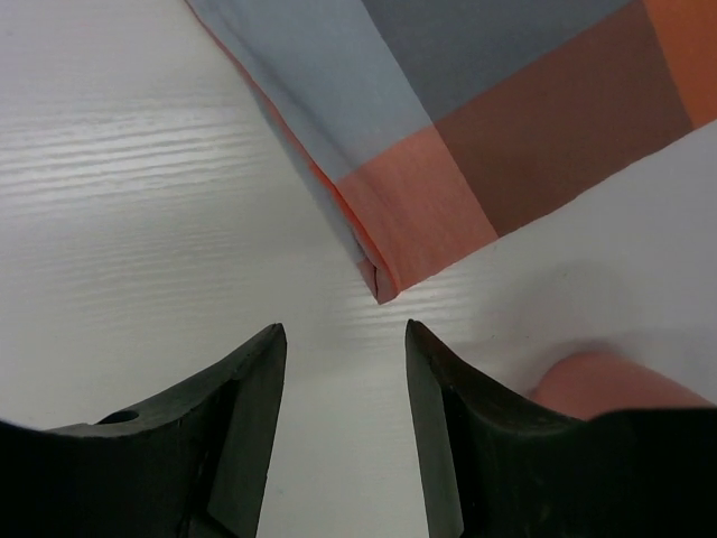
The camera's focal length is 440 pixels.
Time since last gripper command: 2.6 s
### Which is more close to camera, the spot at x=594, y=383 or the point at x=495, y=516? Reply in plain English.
The point at x=495, y=516 is closer to the camera.

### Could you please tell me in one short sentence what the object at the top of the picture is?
It is a checked cloth in grey, brown and orange-red.

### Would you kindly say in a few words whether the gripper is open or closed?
It is open.

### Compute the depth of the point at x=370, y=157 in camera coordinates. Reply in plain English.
Depth: 0.198 m.

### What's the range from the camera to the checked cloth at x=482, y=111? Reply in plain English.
The depth is 0.195 m.

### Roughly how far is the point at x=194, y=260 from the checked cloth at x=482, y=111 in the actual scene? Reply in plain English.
It comes to 0.147 m.

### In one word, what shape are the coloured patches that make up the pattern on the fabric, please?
Rectangular

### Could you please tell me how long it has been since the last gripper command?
2.6 seconds

